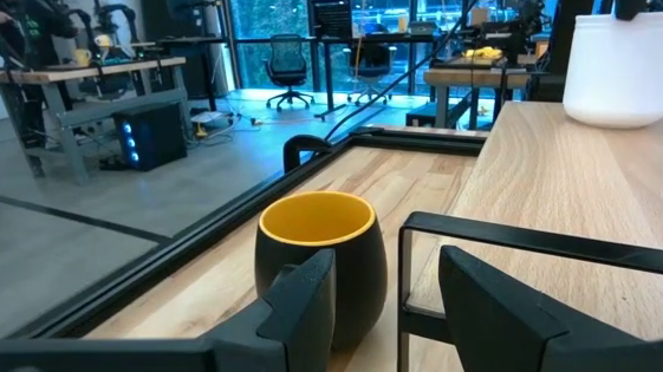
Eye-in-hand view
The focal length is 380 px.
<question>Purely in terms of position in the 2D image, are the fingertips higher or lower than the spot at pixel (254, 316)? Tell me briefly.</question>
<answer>In the 2D image, the fingertips appear higher than the spot at pixel (254, 316).</answer>
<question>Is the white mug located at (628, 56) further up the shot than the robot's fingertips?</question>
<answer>Yes.</answer>
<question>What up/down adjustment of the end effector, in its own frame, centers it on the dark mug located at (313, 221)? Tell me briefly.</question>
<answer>Move 0.074 m down.</answer>
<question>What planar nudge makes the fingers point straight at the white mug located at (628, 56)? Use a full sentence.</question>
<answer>The sideways and vertical offset from the gripper's axis to the white mug located at (628, 56) is 0.210 m to the right and 0.059 m up.</answer>
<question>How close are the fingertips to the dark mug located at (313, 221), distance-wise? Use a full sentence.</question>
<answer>The separation between the fingertips and the dark mug located at (313, 221) measures 0.219 m.</answer>
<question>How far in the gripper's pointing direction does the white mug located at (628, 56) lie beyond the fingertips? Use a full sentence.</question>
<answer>Looking down the gripper's axis, the fingertips are behind the white mug located at (628, 56) by 0.225 m.</answer>
